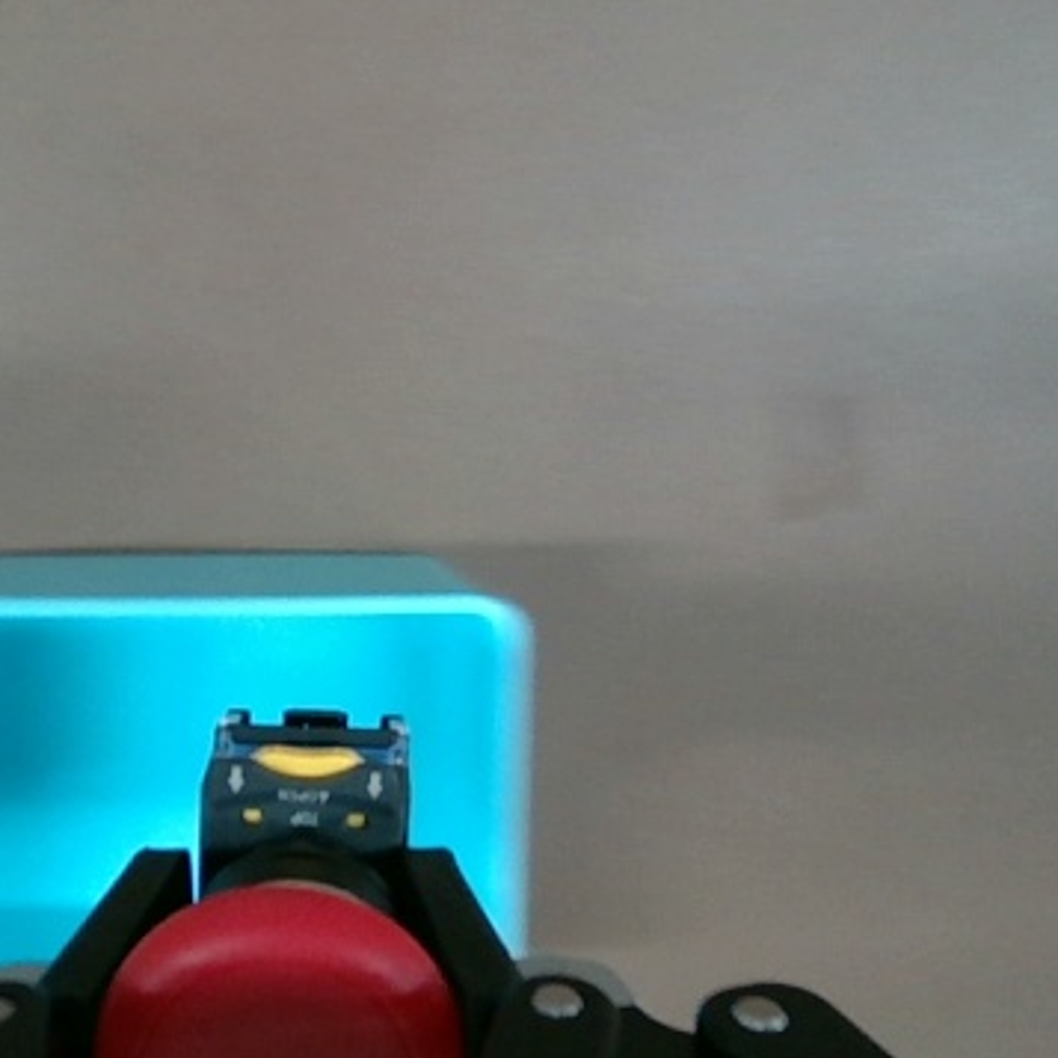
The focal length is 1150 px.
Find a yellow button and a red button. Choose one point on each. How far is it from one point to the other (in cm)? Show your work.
Yellow button: at (288, 760), depth ≈ 15.7 cm
Red button: at (283, 1038), depth ≈ 11.7 cm
Difference across the image ≈ 1.9 cm
Depth difference = 15.7 - 11.7 = 4.0 cm
Distance = √(difference across the image² + depth difference²) = √(1.9² + 4.0²) = 4.4 cm
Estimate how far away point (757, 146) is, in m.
0.272
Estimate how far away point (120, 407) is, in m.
0.275
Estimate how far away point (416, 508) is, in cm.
28.2
